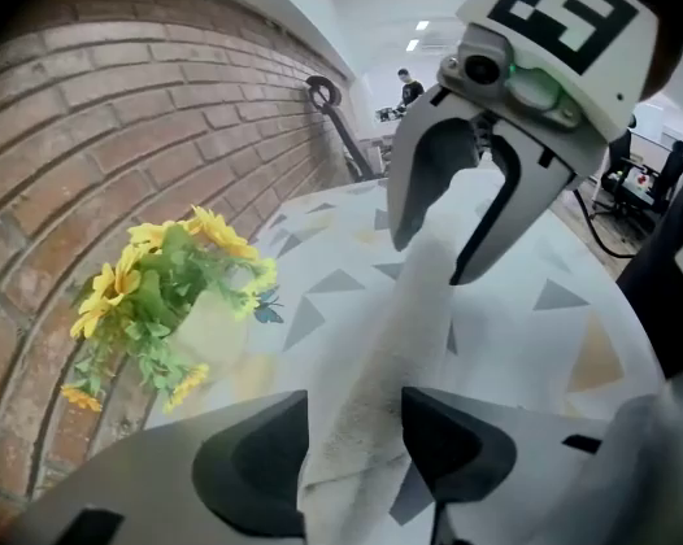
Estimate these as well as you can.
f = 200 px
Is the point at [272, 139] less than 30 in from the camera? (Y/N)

Y.

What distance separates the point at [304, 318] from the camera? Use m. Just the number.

0.220

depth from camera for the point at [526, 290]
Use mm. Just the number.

157

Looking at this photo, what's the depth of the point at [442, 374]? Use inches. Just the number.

5.2

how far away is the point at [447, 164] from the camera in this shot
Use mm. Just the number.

131

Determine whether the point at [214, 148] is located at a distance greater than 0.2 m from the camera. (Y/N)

Y.

